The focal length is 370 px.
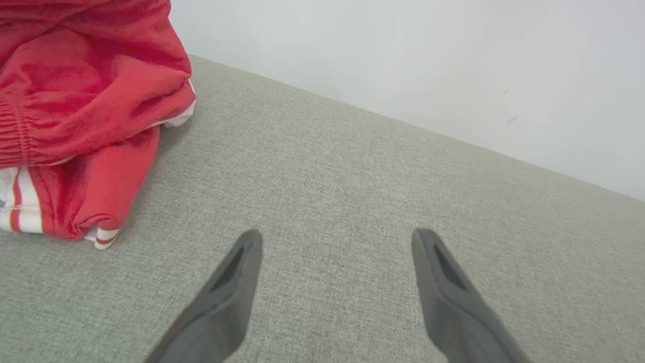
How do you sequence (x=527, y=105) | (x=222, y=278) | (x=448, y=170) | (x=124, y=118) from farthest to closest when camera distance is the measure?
(x=527, y=105) > (x=448, y=170) > (x=124, y=118) > (x=222, y=278)

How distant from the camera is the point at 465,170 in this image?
14.46 inches

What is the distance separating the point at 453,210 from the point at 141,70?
0.245 meters

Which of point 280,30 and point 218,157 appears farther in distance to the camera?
point 280,30

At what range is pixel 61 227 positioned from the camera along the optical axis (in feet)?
0.617

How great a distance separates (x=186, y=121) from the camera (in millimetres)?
313

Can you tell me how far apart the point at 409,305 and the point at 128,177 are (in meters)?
0.172

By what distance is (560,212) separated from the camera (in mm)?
346

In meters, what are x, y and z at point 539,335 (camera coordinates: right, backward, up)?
(0.134, -0.212, -0.095)

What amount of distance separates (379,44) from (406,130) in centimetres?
23.1

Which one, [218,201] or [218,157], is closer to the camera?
[218,201]

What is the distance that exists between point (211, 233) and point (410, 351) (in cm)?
13.1

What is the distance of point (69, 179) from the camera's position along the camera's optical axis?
8.08 inches

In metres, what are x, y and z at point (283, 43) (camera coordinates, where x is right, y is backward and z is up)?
(-0.059, -0.617, 0.214)

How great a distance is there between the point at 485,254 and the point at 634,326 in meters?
0.115

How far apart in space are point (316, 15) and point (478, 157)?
0.337 metres

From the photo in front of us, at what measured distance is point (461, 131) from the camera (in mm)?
634

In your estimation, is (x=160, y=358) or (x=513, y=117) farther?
(x=513, y=117)

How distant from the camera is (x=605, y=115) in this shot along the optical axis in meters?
0.589

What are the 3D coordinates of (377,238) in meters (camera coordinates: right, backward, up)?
(0.038, -0.248, -0.039)

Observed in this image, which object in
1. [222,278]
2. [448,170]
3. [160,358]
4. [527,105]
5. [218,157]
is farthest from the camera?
[527,105]

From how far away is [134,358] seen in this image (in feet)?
0.515

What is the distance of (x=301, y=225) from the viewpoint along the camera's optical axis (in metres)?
0.240
